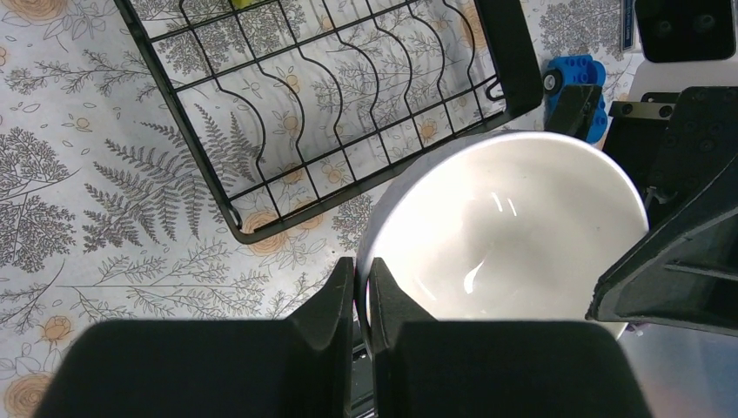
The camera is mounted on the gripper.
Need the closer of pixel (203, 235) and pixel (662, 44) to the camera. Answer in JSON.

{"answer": "pixel (662, 44)"}

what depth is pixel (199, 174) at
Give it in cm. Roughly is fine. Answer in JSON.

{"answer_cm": 31}

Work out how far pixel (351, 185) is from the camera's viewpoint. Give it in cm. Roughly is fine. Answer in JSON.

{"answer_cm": 33}

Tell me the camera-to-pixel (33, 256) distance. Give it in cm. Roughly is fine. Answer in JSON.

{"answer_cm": 28}

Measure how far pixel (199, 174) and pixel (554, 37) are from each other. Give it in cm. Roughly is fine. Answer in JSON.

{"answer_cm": 39}

